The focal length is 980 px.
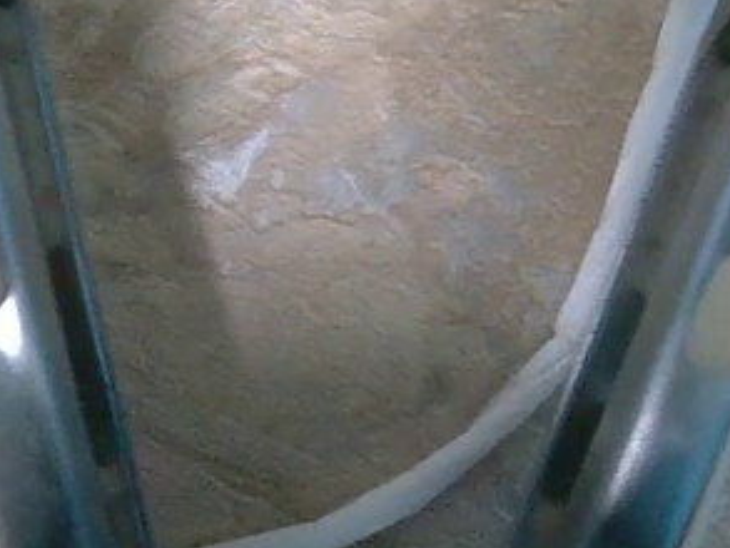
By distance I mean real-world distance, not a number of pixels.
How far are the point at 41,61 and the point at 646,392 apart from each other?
5.8 cm

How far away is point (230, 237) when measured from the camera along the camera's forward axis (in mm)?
90

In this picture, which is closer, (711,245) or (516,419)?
(711,245)

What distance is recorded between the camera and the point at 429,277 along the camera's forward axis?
0.091 meters

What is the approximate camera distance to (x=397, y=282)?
0.298ft

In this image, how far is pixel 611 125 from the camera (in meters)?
0.089

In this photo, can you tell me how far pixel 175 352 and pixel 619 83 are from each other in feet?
0.155

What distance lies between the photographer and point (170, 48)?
3.41 inches

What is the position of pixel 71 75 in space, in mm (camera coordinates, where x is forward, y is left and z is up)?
(87, 26, 18)

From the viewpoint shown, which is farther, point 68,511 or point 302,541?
point 302,541

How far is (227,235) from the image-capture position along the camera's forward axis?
0.294 feet

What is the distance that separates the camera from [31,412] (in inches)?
2.85

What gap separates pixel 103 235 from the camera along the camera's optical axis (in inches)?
3.51

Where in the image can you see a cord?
(340, 529)

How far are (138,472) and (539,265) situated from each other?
0.138 ft

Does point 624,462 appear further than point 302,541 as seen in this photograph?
No

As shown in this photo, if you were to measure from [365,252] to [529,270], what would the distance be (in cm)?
1.5

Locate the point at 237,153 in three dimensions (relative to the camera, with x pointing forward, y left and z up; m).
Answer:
(0.088, 0.012, 0.011)
